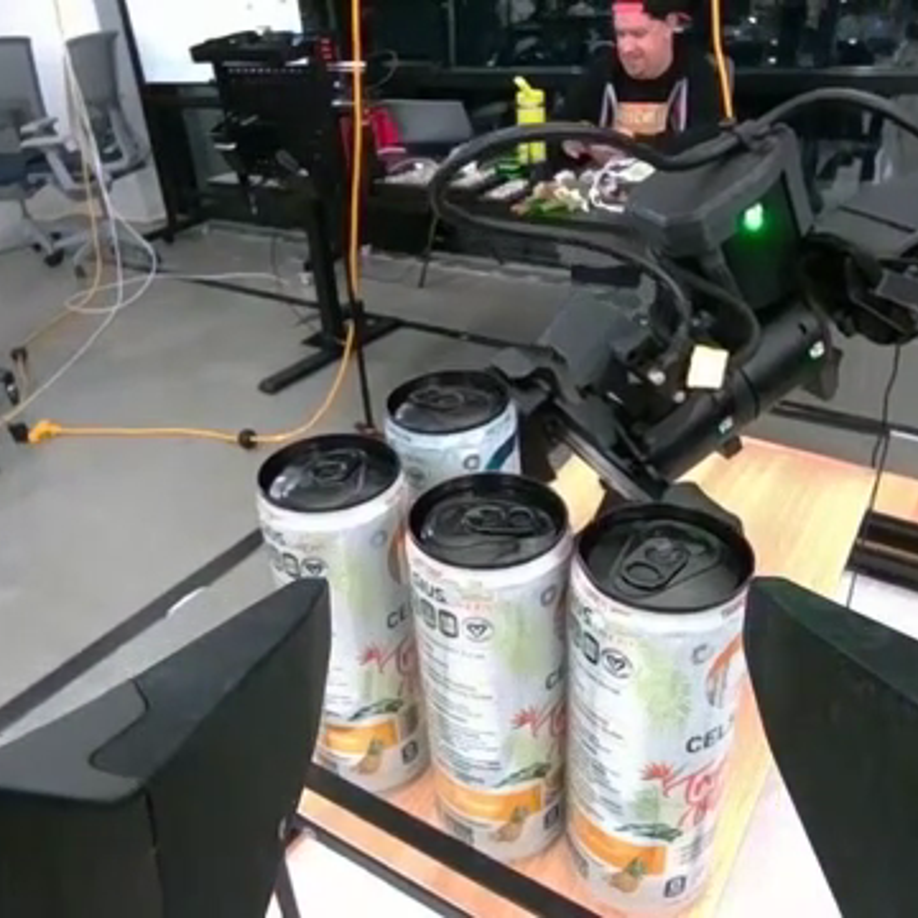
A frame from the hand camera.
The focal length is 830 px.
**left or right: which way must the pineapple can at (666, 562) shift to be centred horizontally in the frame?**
Left

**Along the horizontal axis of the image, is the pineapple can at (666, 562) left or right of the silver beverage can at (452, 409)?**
Right

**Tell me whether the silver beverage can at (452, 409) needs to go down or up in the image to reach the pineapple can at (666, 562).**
Down

